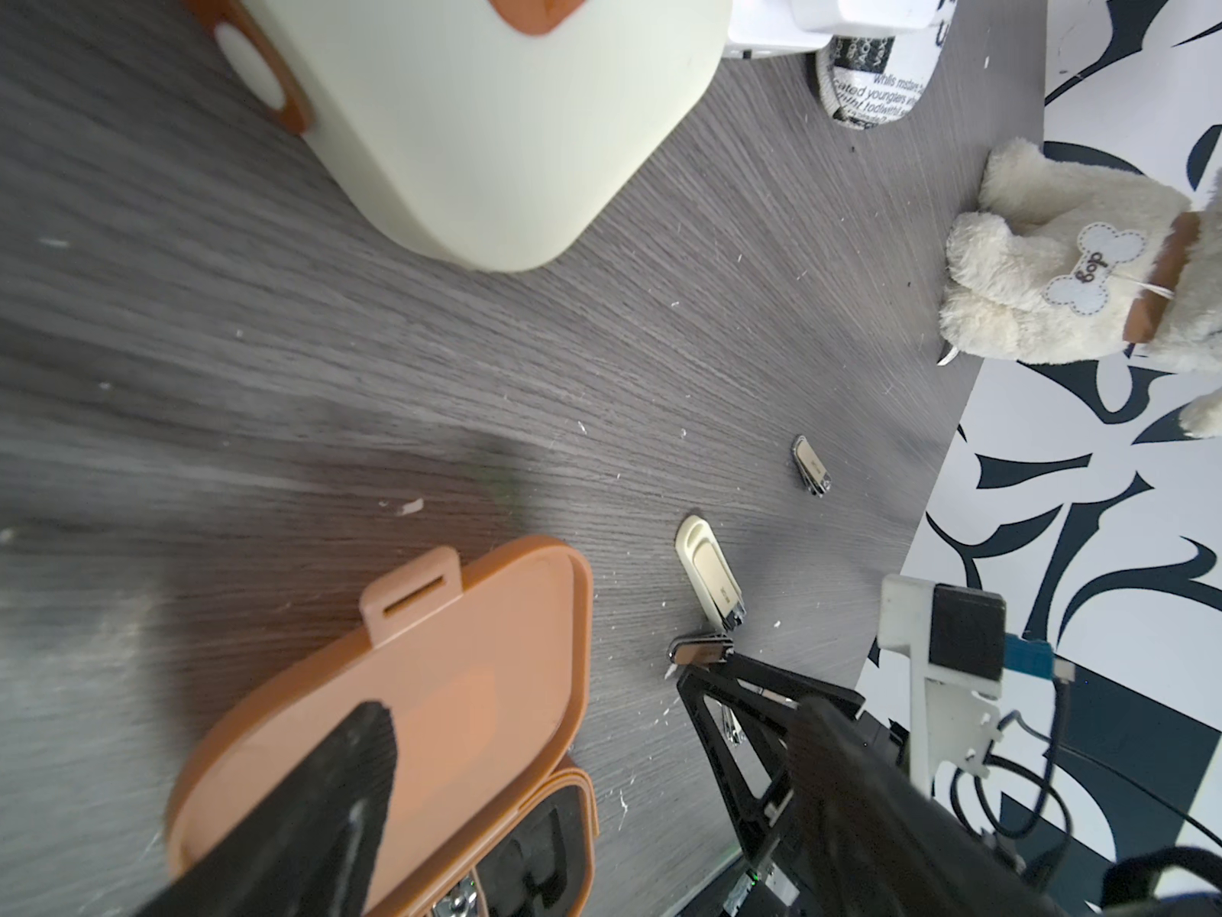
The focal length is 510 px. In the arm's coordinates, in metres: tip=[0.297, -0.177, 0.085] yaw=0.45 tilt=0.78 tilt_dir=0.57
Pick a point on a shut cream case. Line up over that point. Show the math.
Shut cream case: pixel (493, 135)
Where the gripper would land: (460, 618)
Error right in the image ≈ 0.014 m
Error up in the image ≈ 0.096 m
Image right, in the arm's axes = (cos(yaw), sin(yaw)) = (cos(0.45), sin(0.45)) = (0.900, 0.435)
Image up, in the arm's axes = (-sin(yaw), cos(yaw)) = (-0.435, 0.900)
Move = error right × image right + error up × image up = 0.014 × (0.900, 0.435) + 0.096 × (-0.435, 0.900) = (-0.029, 0.092) m
Goal = tip + move = (0.297, -0.177) + (-0.029, 0.092) = (0.268, -0.085) m
Length of the move = √((-0.029)² + 0.092²) = 0.096 m
Lined up before moving (within 0.02 m)? 0.096 ≥ 0.02, so no
